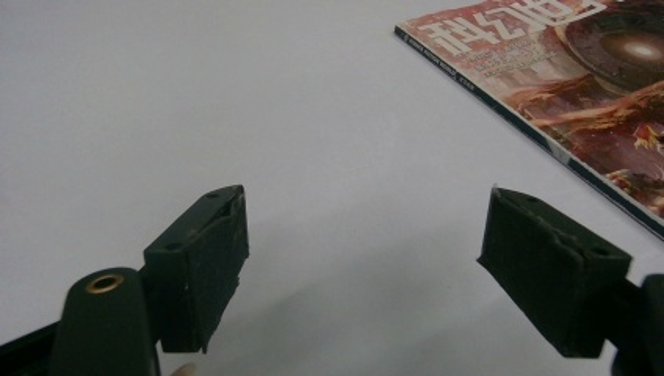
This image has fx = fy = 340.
how far behind pixel (313, 276), depth-wise, is pixel (339, 166)? Give it in m.
0.035
If you measured straight from pixel (381, 182) to pixel (339, 166) with a ruler, what would you get? Give it in m.
0.021
How far back from the lens is pixel (220, 278)? Give it in m.
0.078
Which of these is closer to the viewer: pixel (614, 113) or pixel (141, 176)?
pixel (141, 176)
